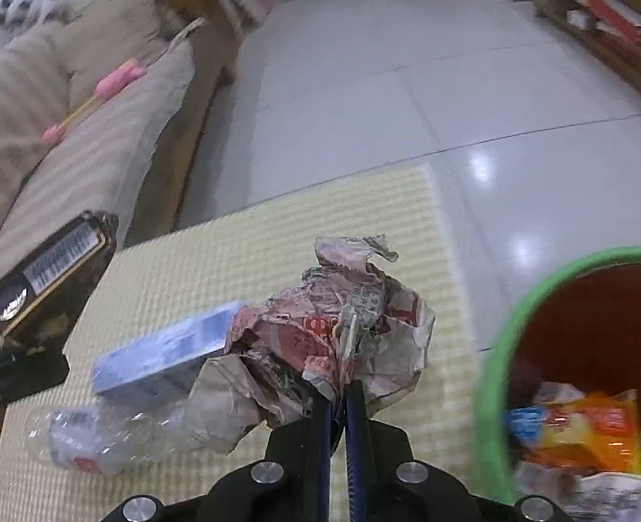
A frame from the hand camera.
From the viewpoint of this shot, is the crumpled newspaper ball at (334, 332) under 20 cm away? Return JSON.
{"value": true}
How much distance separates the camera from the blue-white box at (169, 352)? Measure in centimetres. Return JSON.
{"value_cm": 28.0}
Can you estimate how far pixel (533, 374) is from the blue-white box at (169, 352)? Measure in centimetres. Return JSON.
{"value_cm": 28.6}
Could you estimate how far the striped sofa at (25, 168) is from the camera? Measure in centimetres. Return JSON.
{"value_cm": 107.5}
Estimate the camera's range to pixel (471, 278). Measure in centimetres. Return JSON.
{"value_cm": 78.6}
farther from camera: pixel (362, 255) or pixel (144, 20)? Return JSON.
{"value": "pixel (144, 20)"}
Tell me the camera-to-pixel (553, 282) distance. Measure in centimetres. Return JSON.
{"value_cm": 23.6}
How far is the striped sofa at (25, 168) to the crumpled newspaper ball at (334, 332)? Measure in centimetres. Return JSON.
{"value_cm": 142.0}
